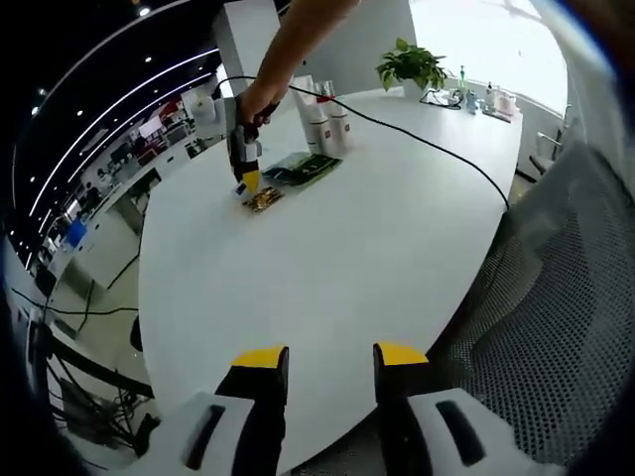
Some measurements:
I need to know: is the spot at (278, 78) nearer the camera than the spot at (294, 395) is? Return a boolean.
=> False
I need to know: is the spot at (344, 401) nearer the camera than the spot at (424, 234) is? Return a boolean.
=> True
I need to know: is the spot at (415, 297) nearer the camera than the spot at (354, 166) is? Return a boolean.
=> True
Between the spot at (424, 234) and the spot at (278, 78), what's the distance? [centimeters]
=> 32.1
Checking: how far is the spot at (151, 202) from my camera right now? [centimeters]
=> 57.6
